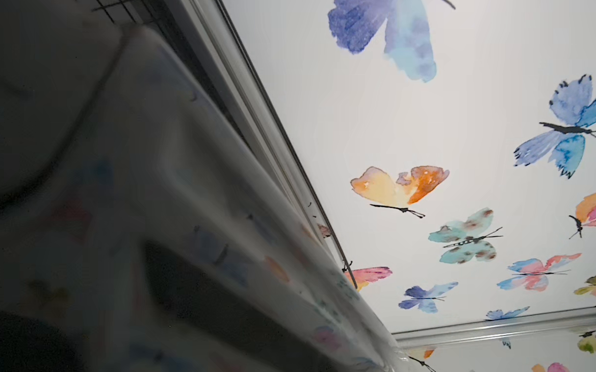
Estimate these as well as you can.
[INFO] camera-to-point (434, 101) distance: 31.3 cm
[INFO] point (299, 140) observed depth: 36.9 cm
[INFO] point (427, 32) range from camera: 26.8 cm
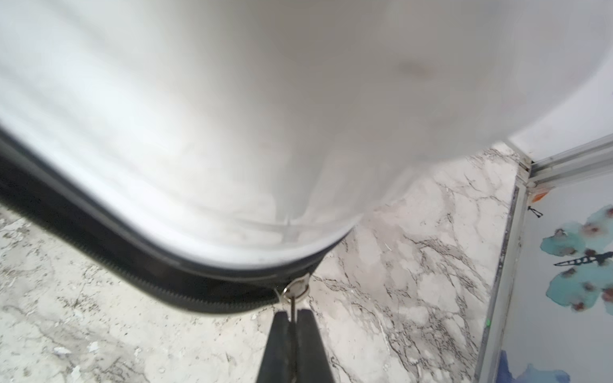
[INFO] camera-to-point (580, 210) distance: 42.4 cm
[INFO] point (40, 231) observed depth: 22.3 cm
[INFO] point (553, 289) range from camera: 39.5 cm
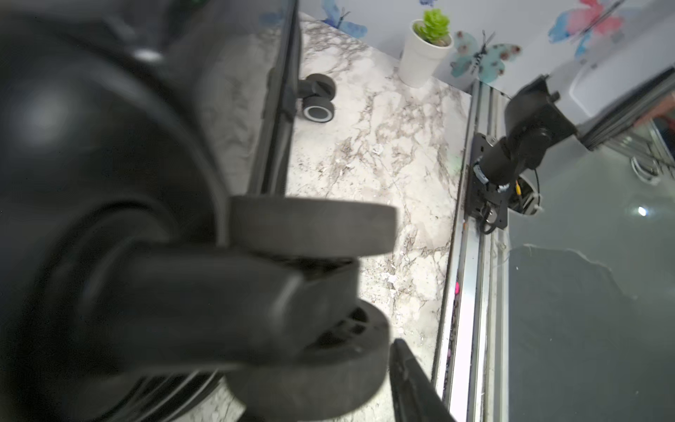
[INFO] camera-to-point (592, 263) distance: 40.2 cm
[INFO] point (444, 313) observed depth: 30.8 cm
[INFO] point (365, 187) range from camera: 37.4 cm
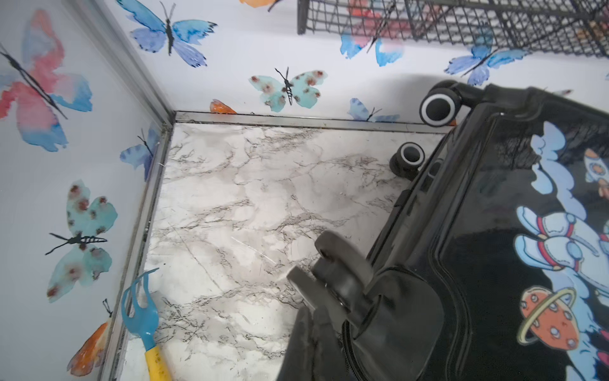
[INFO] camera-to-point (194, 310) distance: 33.7 cm
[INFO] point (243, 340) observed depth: 33.0 cm
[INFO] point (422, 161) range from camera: 42.8 cm
